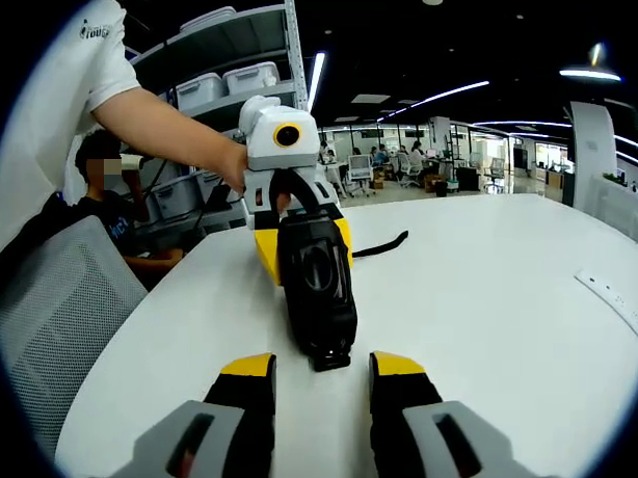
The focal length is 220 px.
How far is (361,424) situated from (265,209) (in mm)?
184

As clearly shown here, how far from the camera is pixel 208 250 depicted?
0.385m

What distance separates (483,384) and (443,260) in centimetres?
16.8

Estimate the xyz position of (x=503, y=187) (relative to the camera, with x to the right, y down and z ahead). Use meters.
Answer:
(4.009, -1.198, 3.456)

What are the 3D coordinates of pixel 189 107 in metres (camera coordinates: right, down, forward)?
(-0.699, -0.720, 0.880)

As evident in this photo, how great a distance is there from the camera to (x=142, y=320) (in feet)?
0.611

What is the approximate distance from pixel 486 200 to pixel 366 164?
12.772 ft

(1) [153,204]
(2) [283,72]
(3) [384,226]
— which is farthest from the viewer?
(2) [283,72]

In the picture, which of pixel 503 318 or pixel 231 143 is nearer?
pixel 503 318

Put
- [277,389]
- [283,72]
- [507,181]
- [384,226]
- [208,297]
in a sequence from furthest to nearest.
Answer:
1. [507,181]
2. [283,72]
3. [384,226]
4. [208,297]
5. [277,389]

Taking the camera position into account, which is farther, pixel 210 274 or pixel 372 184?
pixel 372 184

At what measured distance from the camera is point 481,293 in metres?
0.159

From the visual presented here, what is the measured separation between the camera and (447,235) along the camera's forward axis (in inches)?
11.63

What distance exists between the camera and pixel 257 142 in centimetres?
19.9

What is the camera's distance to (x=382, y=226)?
36.7cm

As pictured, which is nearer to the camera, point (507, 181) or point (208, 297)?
point (208, 297)

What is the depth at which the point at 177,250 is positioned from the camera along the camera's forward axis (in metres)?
0.782

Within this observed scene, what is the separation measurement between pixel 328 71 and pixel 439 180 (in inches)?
117.04

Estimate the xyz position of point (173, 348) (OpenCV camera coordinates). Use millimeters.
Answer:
(-132, 96, 147)

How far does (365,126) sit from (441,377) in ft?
20.176

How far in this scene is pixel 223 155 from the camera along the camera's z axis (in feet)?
0.869

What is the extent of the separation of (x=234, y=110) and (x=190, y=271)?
37.30 inches

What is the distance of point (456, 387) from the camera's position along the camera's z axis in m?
0.088
